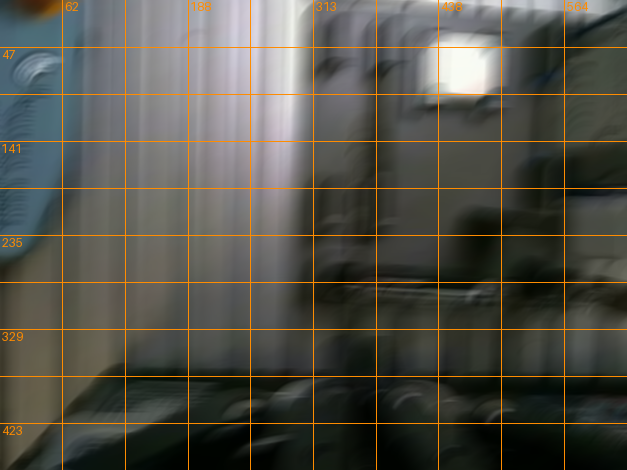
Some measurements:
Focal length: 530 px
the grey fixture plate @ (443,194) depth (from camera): 38 centimeters
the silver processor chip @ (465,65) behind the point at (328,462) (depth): 28 centimeters
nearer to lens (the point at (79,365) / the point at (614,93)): The point at (614,93)
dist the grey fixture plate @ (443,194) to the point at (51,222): 28 centimeters
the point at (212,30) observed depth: 37 centimeters
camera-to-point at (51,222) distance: 37 centimeters
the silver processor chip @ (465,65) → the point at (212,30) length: 18 centimeters
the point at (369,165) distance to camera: 37 centimeters
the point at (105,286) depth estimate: 37 centimeters
